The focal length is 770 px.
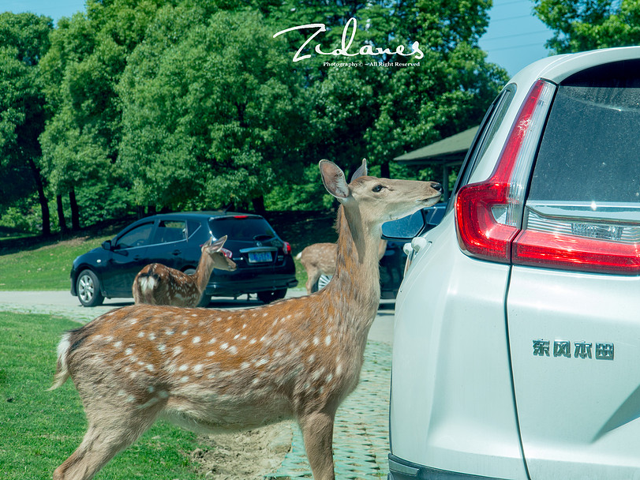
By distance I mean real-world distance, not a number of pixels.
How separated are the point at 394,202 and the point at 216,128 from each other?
2721cm

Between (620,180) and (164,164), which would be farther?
(164,164)

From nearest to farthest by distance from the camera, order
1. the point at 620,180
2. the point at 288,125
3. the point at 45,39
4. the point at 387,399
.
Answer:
1. the point at 620,180
2. the point at 387,399
3. the point at 288,125
4. the point at 45,39

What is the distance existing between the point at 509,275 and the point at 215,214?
14510mm

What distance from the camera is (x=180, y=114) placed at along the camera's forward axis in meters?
32.6

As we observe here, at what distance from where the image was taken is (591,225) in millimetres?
2265

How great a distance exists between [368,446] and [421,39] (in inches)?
1232

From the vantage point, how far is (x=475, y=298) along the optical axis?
7.67ft

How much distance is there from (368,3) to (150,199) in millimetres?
13416

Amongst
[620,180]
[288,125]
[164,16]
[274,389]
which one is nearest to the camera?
[620,180]

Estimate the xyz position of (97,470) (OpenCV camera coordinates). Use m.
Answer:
(-1.16, 1.20, 4.09)

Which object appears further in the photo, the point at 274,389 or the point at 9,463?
the point at 9,463

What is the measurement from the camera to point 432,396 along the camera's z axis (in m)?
2.40

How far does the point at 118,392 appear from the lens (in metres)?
4.07

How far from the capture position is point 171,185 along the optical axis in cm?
3222

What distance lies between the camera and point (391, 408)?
2697mm

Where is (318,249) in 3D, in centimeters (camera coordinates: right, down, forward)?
(-3, 19, 1585)

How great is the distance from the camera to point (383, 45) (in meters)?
33.7

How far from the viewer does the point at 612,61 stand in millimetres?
2401

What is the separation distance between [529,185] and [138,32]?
144 ft

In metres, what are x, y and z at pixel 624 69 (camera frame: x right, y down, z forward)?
(0.97, -0.54, 2.40)

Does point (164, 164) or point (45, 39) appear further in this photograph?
point (45, 39)

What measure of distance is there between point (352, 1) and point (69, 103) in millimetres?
16997
